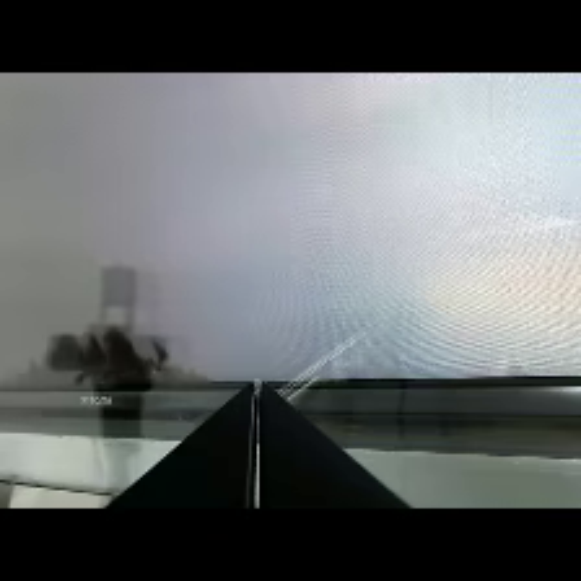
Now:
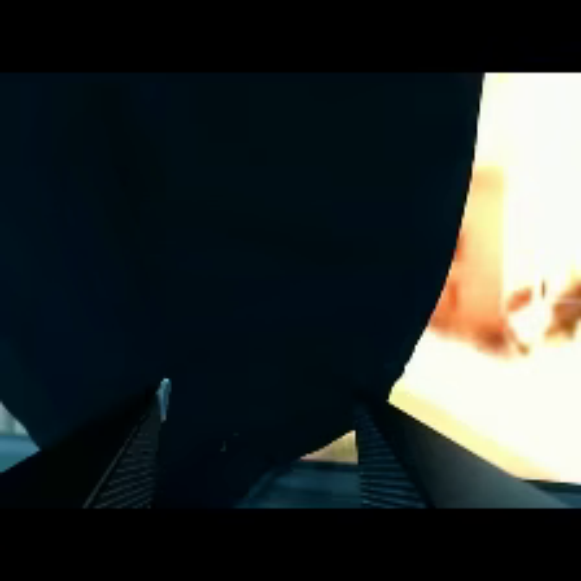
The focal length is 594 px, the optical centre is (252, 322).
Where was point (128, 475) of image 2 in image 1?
on the gripper
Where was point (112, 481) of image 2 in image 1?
on the gripper
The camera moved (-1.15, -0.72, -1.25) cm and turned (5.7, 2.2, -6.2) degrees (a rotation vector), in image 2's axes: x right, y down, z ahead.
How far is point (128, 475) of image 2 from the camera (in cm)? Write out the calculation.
Same point in image 1: it moves with the camera, so can't triangulate
Depth by eye ≈ 15.6 cm
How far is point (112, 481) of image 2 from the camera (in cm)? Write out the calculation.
Same point in image 1: it moves with the camera, so can't triangulate
Depth by eye ≈ 14.5 cm
